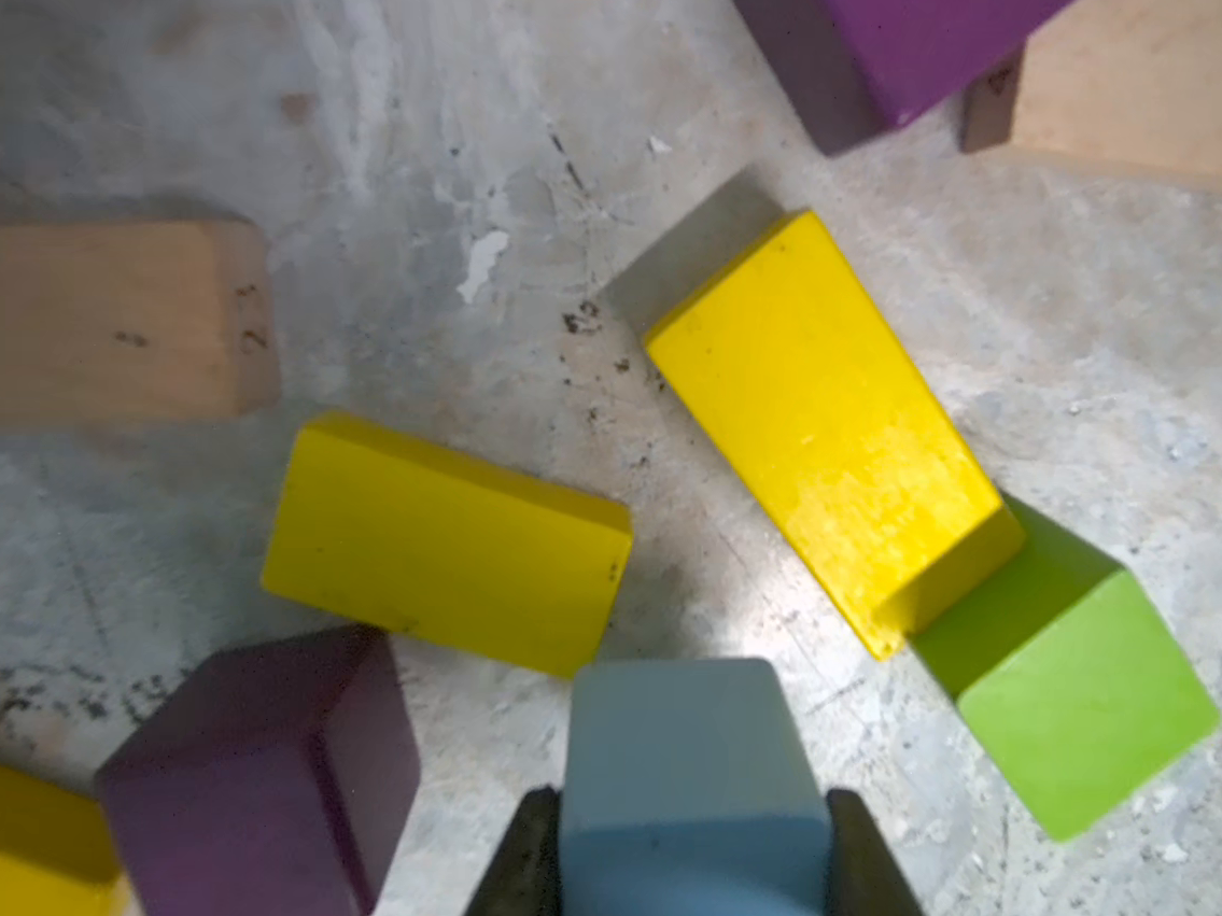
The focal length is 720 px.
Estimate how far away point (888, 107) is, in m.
0.084
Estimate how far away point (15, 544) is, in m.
0.115
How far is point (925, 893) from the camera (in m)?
0.143
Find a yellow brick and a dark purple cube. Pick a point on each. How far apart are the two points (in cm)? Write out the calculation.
Yellow brick: at (444, 545), depth ≈ 10.7 cm
Dark purple cube: at (264, 786), depth ≈ 9.4 cm
Offset in the image plane ≈ 3.3 cm
Depth offset = 10.7 − 9.4 = 1.3 cm
Total distance = √(offset in the image plane² + depth offset²) = √(3.3² + 1.3²) = 3.5 cm
